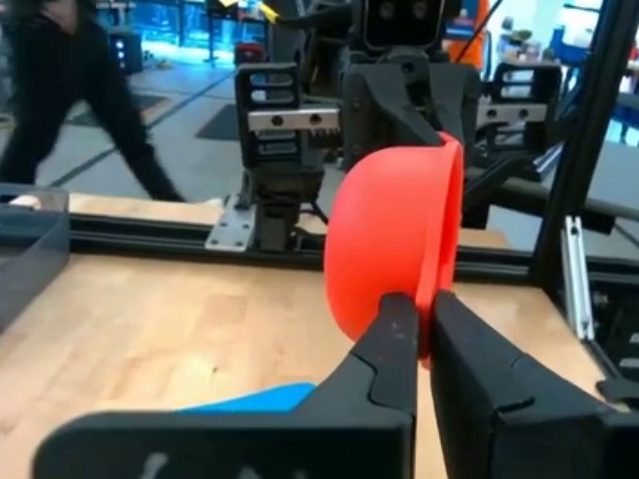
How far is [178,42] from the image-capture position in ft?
18.168

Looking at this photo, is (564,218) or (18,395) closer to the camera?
(18,395)

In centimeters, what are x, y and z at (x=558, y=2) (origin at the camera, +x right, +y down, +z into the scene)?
(234.4, -233.8, 443.6)

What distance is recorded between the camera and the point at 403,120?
21.5cm

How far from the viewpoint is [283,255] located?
619mm

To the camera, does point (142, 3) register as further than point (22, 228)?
Yes

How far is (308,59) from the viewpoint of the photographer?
36.9 centimetres

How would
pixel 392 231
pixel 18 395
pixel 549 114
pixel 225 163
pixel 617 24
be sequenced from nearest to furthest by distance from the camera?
1. pixel 392 231
2. pixel 549 114
3. pixel 18 395
4. pixel 617 24
5. pixel 225 163

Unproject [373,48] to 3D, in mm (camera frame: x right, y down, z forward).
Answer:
(32, -111, 274)

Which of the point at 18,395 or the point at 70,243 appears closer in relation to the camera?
the point at 18,395

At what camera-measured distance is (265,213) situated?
60.6cm

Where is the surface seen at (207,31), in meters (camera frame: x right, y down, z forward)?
(-1.230, -2.317, 5.468)

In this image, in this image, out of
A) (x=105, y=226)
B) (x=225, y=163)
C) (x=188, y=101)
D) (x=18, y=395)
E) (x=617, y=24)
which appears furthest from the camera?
(x=188, y=101)

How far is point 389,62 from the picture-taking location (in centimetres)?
25.1

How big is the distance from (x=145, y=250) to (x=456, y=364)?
0.593m

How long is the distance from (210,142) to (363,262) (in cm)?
404.3

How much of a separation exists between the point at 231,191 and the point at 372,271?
9.936 feet

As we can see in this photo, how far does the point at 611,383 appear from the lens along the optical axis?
439 mm

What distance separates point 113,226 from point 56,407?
0.299 metres

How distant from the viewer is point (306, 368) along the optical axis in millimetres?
454

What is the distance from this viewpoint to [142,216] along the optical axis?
2.331ft

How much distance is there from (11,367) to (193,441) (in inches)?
19.04

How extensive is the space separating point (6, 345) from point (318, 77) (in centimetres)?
36.8
